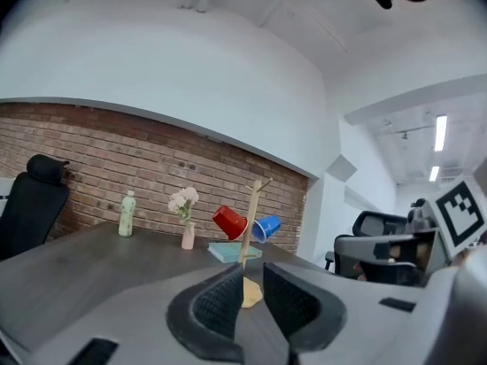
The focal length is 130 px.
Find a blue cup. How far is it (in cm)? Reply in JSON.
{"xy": [264, 229], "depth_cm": 36.8}
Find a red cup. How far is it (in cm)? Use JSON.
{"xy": [230, 222], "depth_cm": 32.6}
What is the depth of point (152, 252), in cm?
44.5
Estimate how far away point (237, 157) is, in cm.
96.6
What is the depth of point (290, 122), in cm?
103.9
